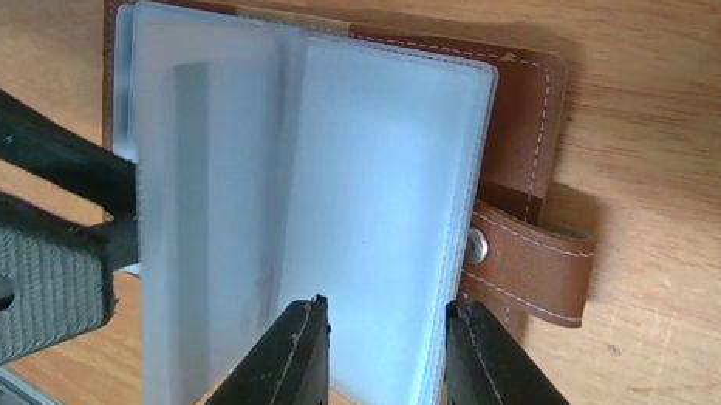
Query: From the camera's view, which way should the flat sleeves seen at [387, 200] be slid if it is meant to get closer to the brown strap seen at [531, 269] sideways: right or left?
Result: Right
Query: From the camera's viewpoint, on which side of the brown strap seen at [531, 269] is the flat sleeves seen at [387, 200] not located: left or right?
Result: Right
